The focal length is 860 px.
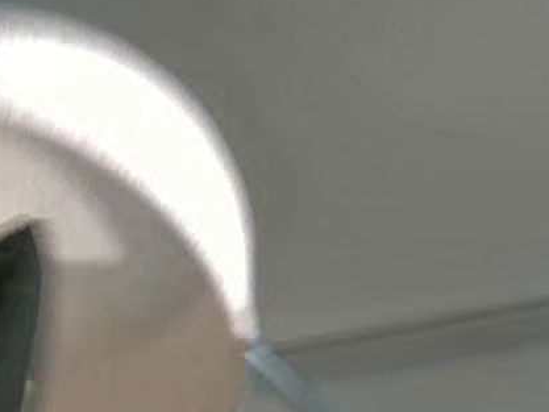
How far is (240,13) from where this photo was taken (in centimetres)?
30.3

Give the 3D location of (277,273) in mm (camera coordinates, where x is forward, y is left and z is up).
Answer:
(431, 0, -35)

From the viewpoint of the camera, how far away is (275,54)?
31.1 centimetres

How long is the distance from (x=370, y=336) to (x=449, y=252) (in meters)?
0.10

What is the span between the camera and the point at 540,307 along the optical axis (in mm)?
375

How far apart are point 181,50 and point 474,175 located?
120 millimetres

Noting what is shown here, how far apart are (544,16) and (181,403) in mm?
158

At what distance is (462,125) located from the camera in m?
0.31

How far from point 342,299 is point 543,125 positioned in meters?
0.17

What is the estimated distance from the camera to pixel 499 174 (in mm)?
320

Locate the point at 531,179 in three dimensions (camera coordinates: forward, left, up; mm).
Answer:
(315, -93, 9)

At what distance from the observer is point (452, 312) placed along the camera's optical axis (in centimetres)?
40.3

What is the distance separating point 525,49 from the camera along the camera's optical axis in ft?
0.89

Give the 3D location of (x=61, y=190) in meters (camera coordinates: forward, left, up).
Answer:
(0.209, 0.052, 0.003)

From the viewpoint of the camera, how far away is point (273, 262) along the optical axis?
425mm

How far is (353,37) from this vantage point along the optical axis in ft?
0.96

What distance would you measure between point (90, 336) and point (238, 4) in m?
0.14
